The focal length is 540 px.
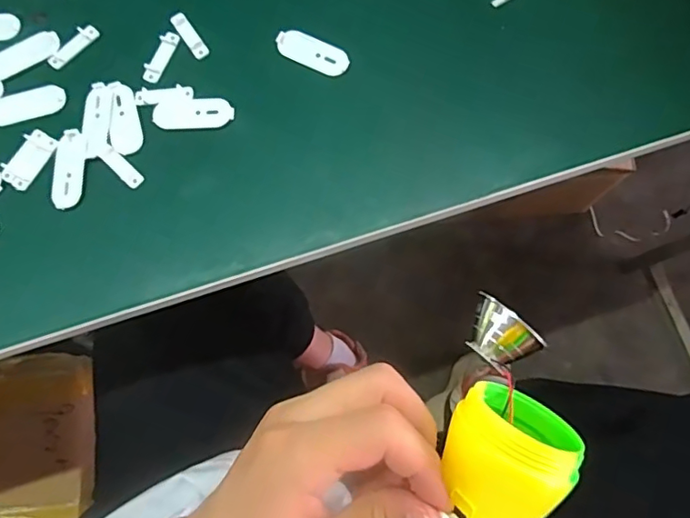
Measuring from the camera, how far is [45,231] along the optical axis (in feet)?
1.11

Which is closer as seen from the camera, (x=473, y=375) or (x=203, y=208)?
(x=203, y=208)

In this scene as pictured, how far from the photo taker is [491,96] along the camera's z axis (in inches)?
13.26

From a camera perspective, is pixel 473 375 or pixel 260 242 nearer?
pixel 260 242

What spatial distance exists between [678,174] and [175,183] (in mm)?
1072

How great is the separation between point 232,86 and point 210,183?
6.6 cm

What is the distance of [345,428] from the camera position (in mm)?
207

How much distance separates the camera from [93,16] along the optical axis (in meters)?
0.37

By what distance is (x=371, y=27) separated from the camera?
34.4cm

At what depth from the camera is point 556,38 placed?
33.8 centimetres

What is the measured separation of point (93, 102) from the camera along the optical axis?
1.149 ft

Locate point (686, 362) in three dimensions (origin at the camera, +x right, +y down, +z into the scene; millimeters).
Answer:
(616, 183, 952)

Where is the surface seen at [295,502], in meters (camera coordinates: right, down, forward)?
(-0.017, 0.087, 0.208)

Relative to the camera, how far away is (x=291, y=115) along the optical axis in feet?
1.11

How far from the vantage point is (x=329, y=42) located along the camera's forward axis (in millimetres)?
346

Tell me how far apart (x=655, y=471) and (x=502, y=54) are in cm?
49.8

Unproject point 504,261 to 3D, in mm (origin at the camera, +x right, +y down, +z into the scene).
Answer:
(325, 2, 1084)

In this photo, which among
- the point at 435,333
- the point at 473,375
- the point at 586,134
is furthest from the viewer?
the point at 435,333

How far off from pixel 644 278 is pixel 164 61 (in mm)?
969

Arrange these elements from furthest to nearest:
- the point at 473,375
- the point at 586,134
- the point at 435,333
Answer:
the point at 435,333, the point at 473,375, the point at 586,134

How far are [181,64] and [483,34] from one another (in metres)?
0.20

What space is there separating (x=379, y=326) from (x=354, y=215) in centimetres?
79.8
